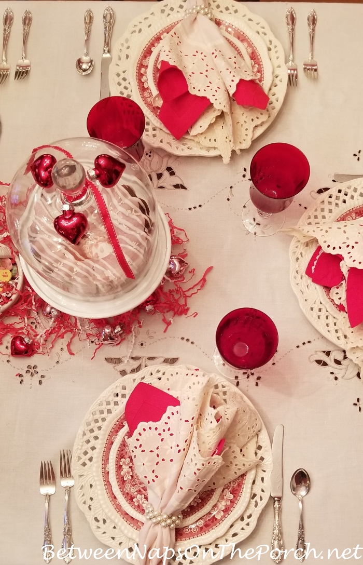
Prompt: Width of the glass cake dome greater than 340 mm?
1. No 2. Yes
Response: 1.

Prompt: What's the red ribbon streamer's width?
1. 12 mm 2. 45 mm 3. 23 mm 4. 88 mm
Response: 1.

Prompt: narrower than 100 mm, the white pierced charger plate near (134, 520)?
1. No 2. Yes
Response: 1.

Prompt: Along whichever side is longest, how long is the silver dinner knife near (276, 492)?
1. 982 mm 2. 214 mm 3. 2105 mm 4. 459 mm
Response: 2.

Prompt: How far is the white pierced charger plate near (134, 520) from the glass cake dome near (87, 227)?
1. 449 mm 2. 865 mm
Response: 1.

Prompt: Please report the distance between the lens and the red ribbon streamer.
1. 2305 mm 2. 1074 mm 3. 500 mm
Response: 2.

